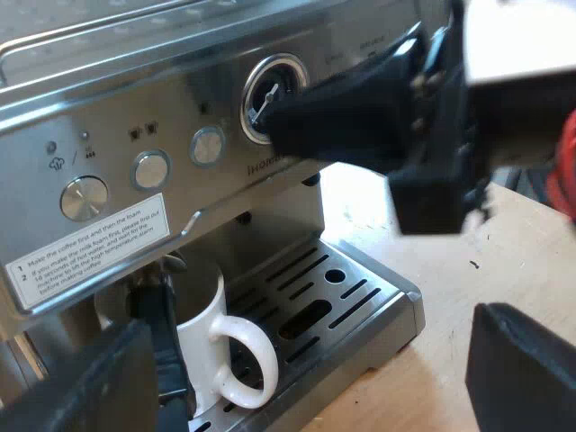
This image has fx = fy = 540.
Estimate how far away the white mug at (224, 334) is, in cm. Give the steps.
Real size ≈ 10.0 cm
Edge pixels: (209, 262), (239, 405)
Size in pixels = sqrt((239 - 209)^2 + (405 - 262)^2) = 146 px
Depth = focal length * real size / size in pixels = 540 * 10.0 / 146 = 37.0 cm
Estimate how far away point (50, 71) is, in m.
0.188
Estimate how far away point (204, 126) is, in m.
0.243
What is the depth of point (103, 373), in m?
0.091
